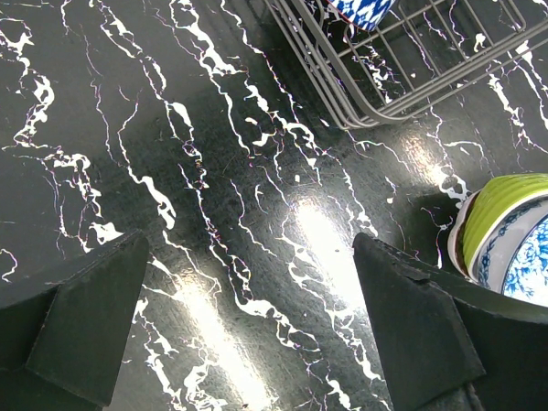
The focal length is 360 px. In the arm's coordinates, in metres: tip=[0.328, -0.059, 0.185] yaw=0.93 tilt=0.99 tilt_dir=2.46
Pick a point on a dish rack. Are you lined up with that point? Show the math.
Dish rack: pixel (455, 27)
Going straight down, the gripper lands at: (241, 239)
Gap right in the image ~ 0.210 m
Gap up in the image ~ 0.214 m
Image right, in the arm's axes = (cos(yaw), sin(yaw)) = (cos(0.93), sin(0.93)) = (0.598, 0.802)
Image up, in the arm's axes = (-sin(yaw), cos(yaw)) = (-0.802, 0.598)
Move = gap right * image right + gap up * image up = 0.210 * (0.598, 0.802) + 0.214 * (-0.802, 0.598) = (-0.046, 0.296) m
Goal = tip + move = (0.328, -0.059) + (-0.046, 0.296) = (0.282, 0.237) m
Distance to move = sqrt((-0.046)**2 + 0.296**2) = 0.300 m
Lined up (within 0.02 m)? 0.300 >= 0.02, so no
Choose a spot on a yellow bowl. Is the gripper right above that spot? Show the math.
Yellow bowl: pixel (504, 193)
Going straight down, the gripper lands at: (241, 239)
Gap right in the image ~ 0.187 m
Gap up in the image ~ 0.035 m
Image right, in the arm's axes = (cos(yaw), sin(yaw)) = (cos(0.93), sin(0.93)) = (0.598, 0.802)
Image up, in the arm's axes = (-sin(yaw), cos(yaw)) = (-0.802, 0.598)
Move = gap right * image right + gap up * image up = 0.187 * (0.598, 0.802) + 0.035 * (-0.802, 0.598) = (0.084, 0.171) m
Goal = tip + move = (0.328, -0.059) + (0.084, 0.171) = (0.412, 0.112) m
Distance to move = sqrt(0.084**2 + 0.171**2) = 0.191 m
Lined up (within 0.02 m)? 0.191 >= 0.02, so no
